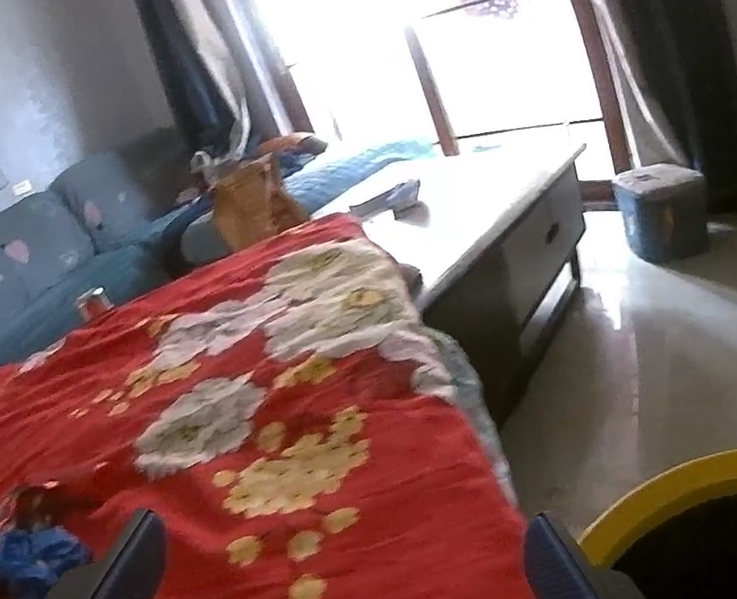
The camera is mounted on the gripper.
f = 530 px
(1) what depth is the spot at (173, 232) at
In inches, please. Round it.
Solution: Depth: 85 in.
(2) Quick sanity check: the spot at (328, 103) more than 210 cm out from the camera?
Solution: yes
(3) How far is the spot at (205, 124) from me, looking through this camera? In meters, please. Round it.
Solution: I'd say 2.56 m.
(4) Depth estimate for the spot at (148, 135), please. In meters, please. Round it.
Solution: About 2.95 m.
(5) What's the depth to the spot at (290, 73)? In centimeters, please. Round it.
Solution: Roughly 265 cm.
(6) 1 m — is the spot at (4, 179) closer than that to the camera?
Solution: no
